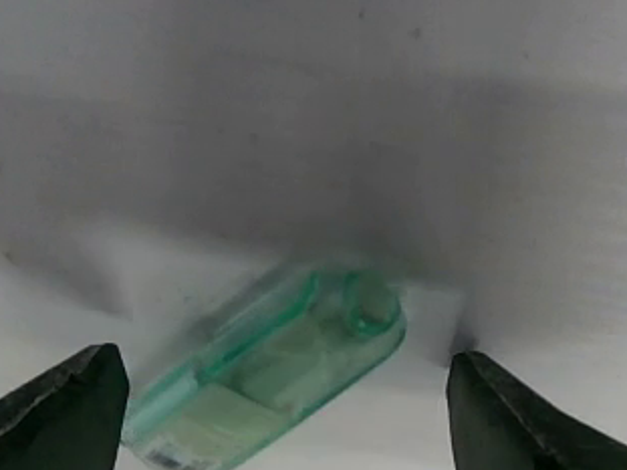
Prompt: Work out how far the spot at (525, 309) is from the green capsule seen at (263, 368).
[A] 10.0 cm [B] 4.8 cm
Response: B

Prompt: So how far away from us is the green capsule seen at (263, 368) in this picture?
[A] 14.4 cm [B] 8.1 cm
Response: A

Prompt: quick q: the spot at (456, 41) under 6 cm from the cam?
[A] Yes [B] No
Response: B

Prompt: I need to know which of the spot at (525, 309) and the spot at (257, 97) is farther from the camera.
[A] the spot at (525, 309) [B] the spot at (257, 97)
Response: A

Prompt: closest to cam between the spot at (35, 152) and the spot at (23, 259)?
[A] the spot at (23, 259) [B] the spot at (35, 152)
Response: B

